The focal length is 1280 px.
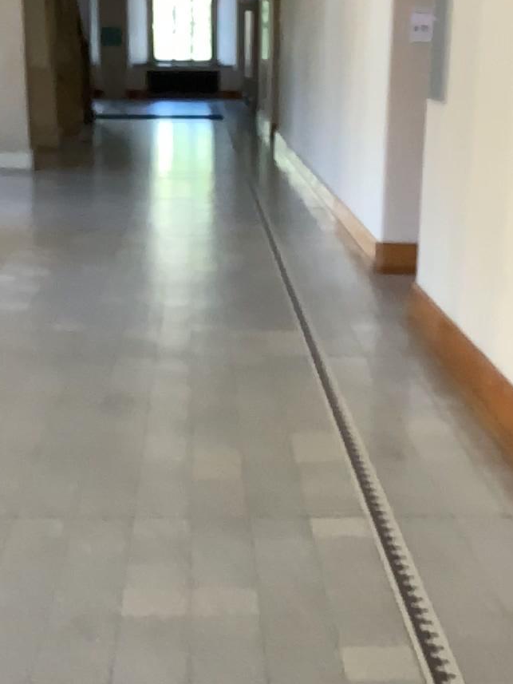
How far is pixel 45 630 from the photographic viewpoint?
342 centimetres

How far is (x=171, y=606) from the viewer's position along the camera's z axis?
11.8 feet

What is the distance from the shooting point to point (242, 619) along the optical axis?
3526mm

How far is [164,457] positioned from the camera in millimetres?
4885

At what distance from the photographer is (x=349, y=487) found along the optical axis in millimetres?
4586
